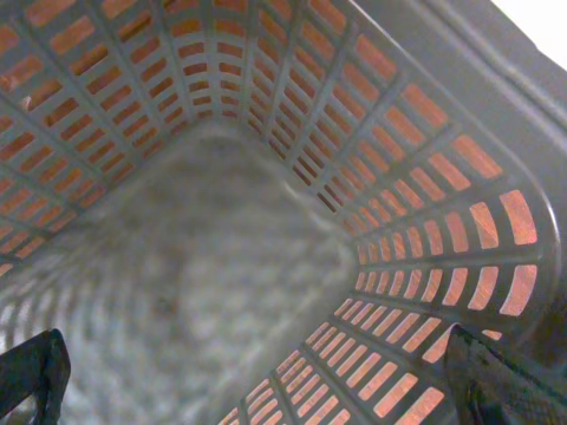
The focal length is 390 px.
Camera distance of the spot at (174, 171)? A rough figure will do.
38 centimetres.
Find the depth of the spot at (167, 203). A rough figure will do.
Estimated at 38 centimetres.
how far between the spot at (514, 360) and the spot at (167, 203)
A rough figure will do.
roughly 34 centimetres
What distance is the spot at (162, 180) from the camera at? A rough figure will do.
Looks like 38 centimetres.
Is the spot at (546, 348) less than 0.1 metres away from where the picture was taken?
no
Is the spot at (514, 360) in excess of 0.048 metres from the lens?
yes
